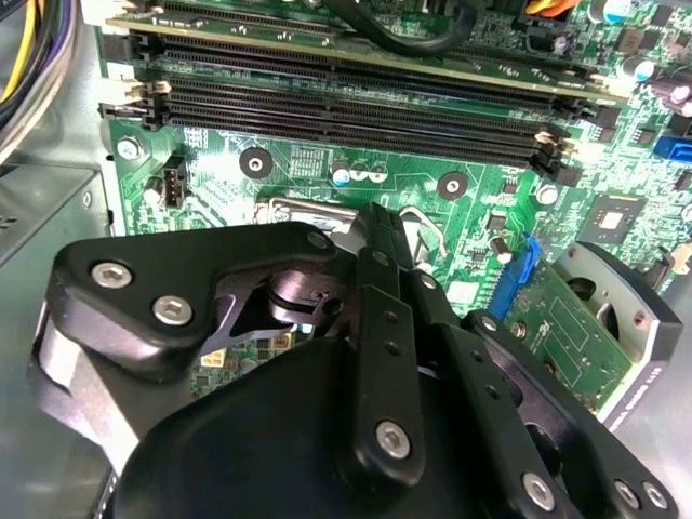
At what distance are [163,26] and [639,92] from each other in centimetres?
15.4

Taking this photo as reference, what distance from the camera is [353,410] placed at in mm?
66

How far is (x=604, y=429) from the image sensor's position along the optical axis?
95 millimetres

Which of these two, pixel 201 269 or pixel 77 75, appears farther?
pixel 77 75

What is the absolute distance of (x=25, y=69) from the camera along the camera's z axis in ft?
0.403

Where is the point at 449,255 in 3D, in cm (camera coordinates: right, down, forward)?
(4.5, -0.1, 18.4)

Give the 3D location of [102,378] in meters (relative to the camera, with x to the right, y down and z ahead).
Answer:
(-0.038, 0.019, 0.066)

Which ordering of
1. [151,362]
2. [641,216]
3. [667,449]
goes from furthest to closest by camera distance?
1. [667,449]
2. [641,216]
3. [151,362]

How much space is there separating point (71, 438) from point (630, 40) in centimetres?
23.8

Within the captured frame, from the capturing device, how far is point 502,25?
0.135 meters

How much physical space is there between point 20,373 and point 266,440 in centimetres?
10.2

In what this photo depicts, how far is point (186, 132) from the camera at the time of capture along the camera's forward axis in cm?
14.8

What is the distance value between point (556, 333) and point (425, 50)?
0.110 m

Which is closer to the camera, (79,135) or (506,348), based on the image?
(506,348)

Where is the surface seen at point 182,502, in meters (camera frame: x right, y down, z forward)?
(-0.019, 0.029, 0.050)

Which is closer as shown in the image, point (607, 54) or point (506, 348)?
point (506, 348)

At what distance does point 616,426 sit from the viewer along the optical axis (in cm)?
14.2

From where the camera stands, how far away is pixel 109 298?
6.7 centimetres

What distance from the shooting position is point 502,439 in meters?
0.072

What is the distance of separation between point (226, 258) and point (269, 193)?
0.255 feet

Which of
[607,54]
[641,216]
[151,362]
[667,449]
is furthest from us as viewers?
[667,449]

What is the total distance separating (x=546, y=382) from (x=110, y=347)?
96mm

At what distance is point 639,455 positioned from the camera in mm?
216
